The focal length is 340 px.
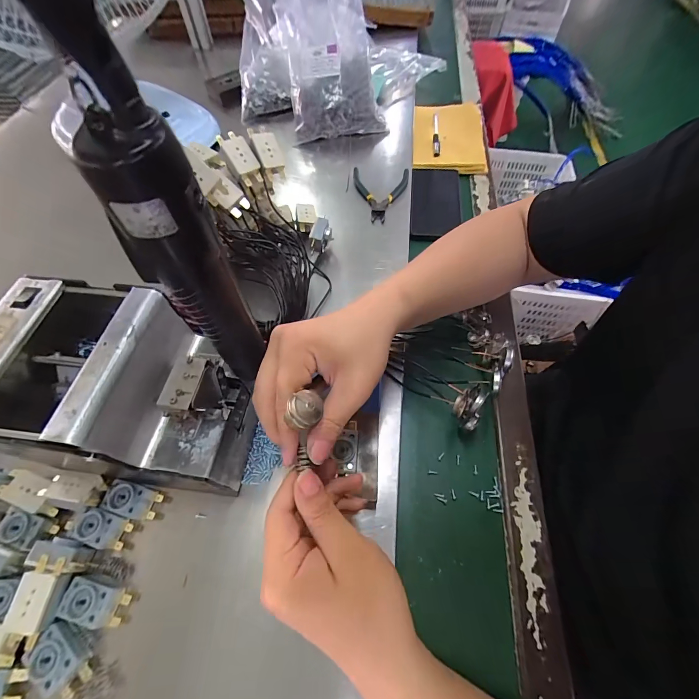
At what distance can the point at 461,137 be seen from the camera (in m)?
0.653

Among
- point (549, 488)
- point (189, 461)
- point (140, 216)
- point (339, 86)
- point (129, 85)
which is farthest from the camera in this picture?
point (339, 86)

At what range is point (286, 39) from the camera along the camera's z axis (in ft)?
1.896

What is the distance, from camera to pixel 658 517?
0.838 feet

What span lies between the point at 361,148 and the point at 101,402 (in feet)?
2.033

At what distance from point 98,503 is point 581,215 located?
51.3 cm

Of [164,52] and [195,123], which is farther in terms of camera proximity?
[164,52]

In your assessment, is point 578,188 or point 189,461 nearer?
point 189,461

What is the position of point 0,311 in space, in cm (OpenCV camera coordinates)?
(-26.1, -2.9, 25.3)

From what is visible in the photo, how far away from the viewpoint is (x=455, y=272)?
33.4 cm

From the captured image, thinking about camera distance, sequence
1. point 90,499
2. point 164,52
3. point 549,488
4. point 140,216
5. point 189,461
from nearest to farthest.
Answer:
point 140,216 < point 189,461 < point 90,499 < point 549,488 < point 164,52

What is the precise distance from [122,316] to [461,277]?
29.4 cm

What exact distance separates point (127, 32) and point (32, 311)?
3.271 feet

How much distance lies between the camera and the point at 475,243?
349 millimetres

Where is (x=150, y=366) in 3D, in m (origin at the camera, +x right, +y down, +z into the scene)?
(-0.155, 0.013, 0.264)

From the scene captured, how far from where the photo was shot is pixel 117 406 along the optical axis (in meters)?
0.241

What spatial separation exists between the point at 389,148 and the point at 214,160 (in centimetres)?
37.8

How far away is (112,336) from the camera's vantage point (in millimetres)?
240

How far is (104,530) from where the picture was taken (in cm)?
29.1

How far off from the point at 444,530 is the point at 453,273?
0.246m

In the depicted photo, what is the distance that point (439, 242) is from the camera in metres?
0.355

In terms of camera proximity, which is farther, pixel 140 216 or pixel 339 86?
pixel 339 86

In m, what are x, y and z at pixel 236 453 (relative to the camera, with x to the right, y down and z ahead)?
(-0.101, 0.093, 0.301)
